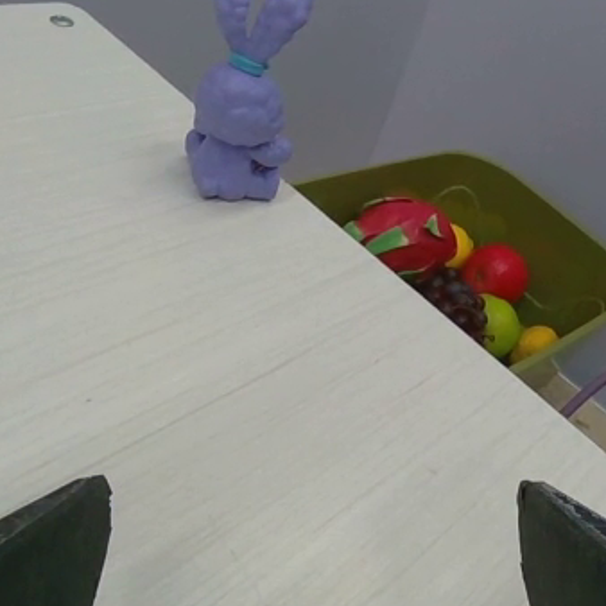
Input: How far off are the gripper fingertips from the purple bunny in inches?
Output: 7.4
